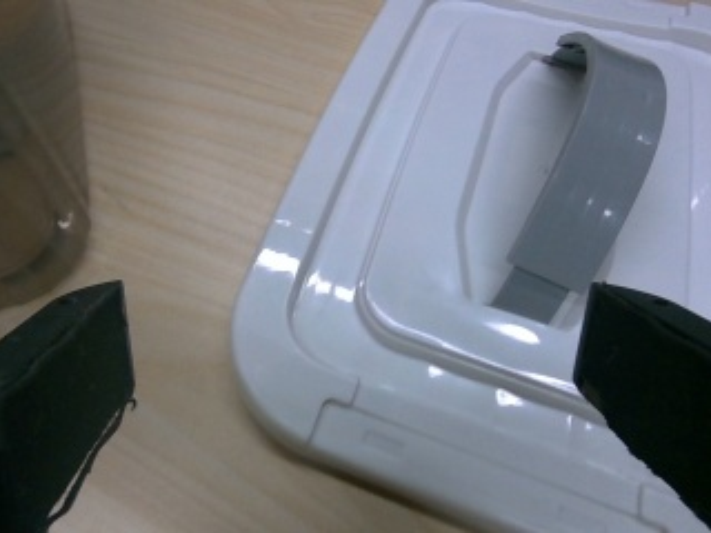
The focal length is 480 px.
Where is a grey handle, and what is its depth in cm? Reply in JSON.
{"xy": [587, 174], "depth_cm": 13.7}
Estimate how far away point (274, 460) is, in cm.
14.2
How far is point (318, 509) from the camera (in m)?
0.135
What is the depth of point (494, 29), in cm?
23.0
